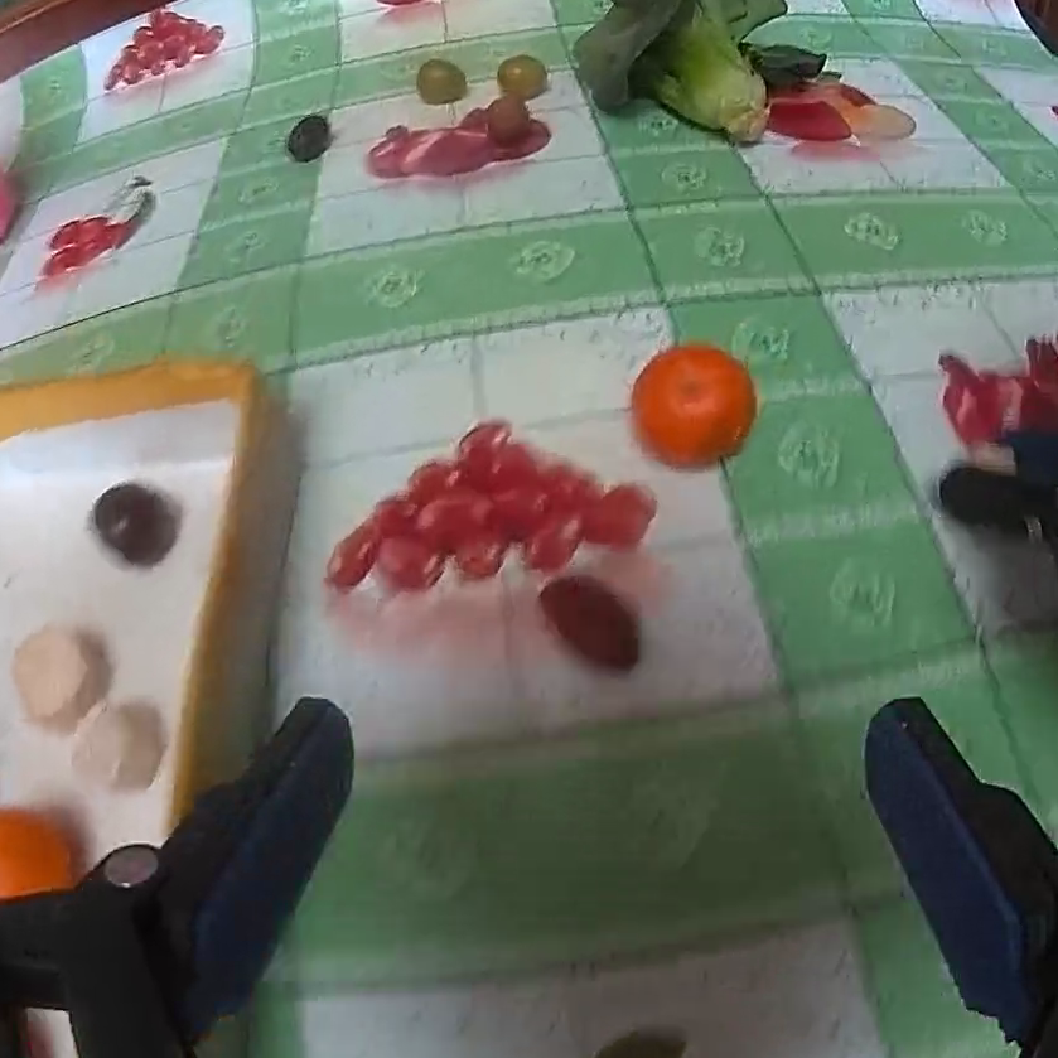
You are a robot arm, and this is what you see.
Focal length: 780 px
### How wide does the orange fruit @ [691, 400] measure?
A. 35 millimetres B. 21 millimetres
A.

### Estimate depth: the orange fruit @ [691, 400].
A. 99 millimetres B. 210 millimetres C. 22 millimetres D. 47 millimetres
B.

